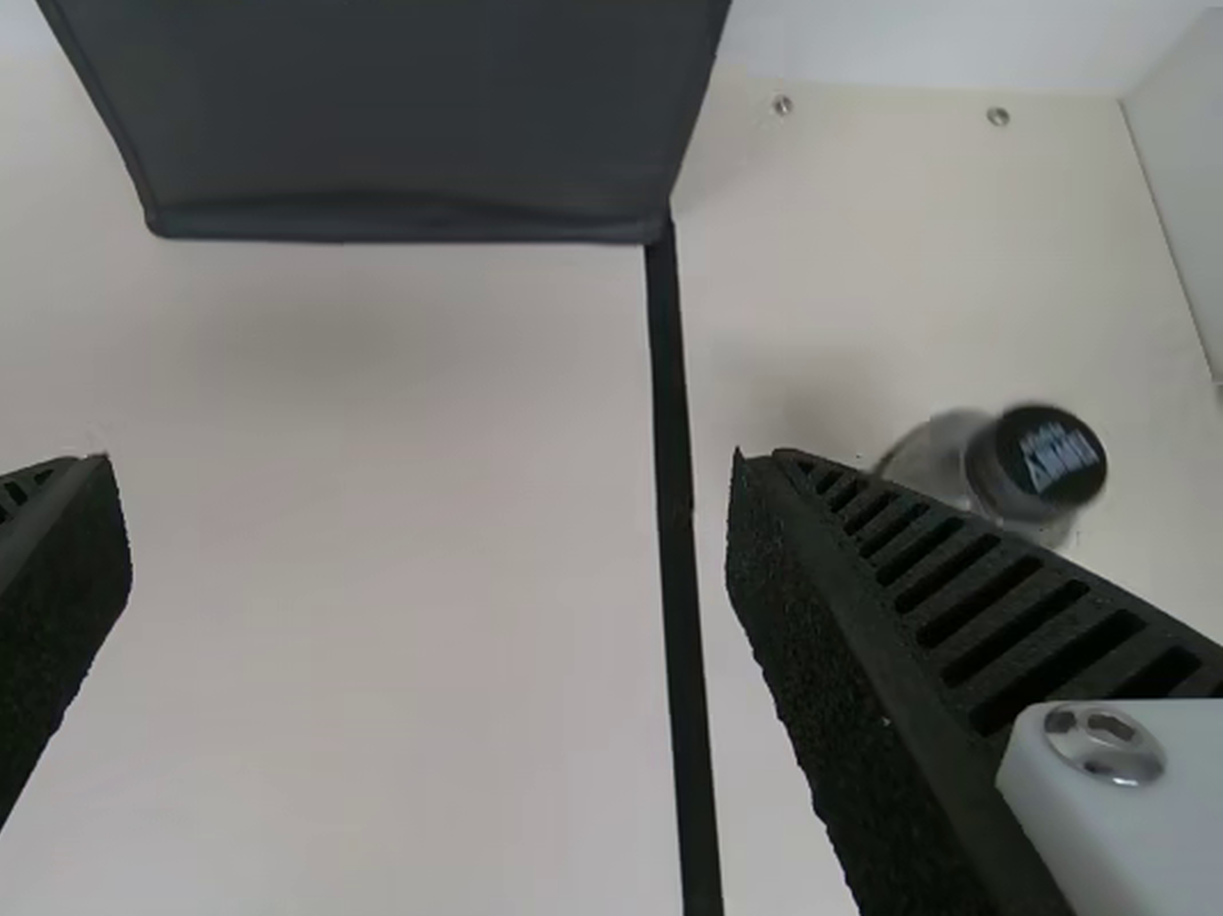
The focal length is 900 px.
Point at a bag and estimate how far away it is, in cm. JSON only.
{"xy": [401, 99], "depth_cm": 41.3}
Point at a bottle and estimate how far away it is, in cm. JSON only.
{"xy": [935, 452], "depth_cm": 32.8}
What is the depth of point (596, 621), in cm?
43.5
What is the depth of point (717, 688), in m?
0.424
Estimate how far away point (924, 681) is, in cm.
7.4
